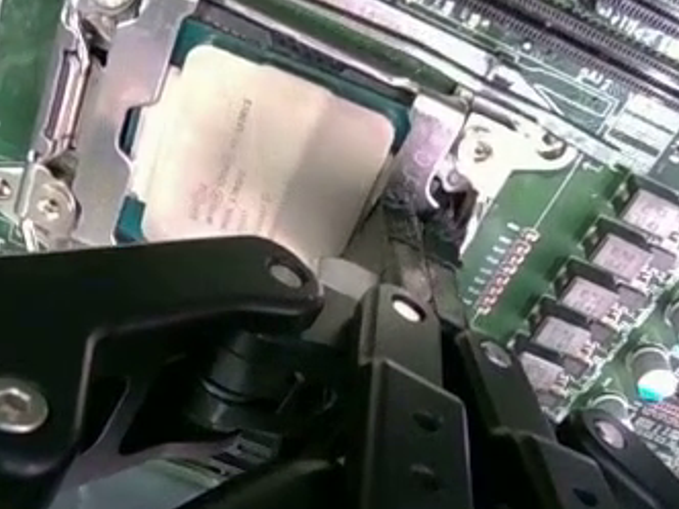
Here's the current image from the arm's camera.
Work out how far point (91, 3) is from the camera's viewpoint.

Relative to the camera, point (91, 3) sits at a depth of 0.140 m.

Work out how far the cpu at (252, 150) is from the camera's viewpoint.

Along the camera's viewing axis, the cpu at (252, 150) is 0.148 m out.

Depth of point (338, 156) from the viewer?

The z-distance from the camera to point (338, 156) is 0.147 m.

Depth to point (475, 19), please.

The distance between the lens and point (475, 19) is 0.139 m.

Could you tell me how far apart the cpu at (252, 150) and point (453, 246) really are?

distance from the cpu at (252, 150) to point (453, 246) is roughly 0.040 m

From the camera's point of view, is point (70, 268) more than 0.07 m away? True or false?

True.

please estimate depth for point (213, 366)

The distance between the camera and point (213, 366) comes out to 0.104 m.

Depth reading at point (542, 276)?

From the look of it, point (542, 276) is 0.165 m from the camera.

